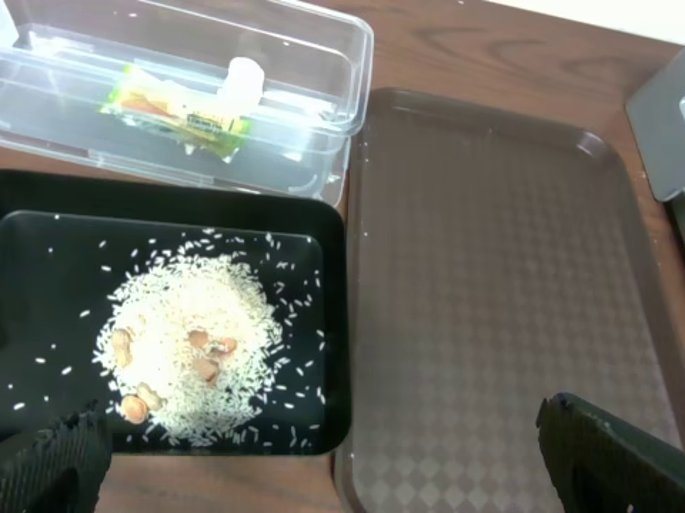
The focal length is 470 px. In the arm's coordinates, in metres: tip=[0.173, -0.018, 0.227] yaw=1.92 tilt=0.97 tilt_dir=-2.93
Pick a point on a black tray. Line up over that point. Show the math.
Black tray: pixel (12, 280)
Spot straight below the gripper: (243, 481)
Gap right in the picture: about -0.177 m
Gap up in the picture: about 0.126 m
Picture right, in the arm's axes = (cos(yaw), sin(yaw)) = (cos(1.92), sin(1.92)) = (-0.342, 0.940)
Picture up, in the arm's axes = (-sin(yaw), cos(yaw)) = (-0.940, -0.342)
Move = gap right * picture right + gap up * picture up = -0.177 * (-0.342, 0.940) + 0.126 * (-0.940, -0.342) = (-0.058, -0.209) m
Target = tip + move = (0.173, -0.018) + (-0.058, -0.209) = (0.115, -0.227) m
Length of the move = sqrt((-0.058)^2 + (-0.209)^2) = 0.217 m
Lined up to begin with (within 0.02 m)? 0.217 >= 0.02, so no
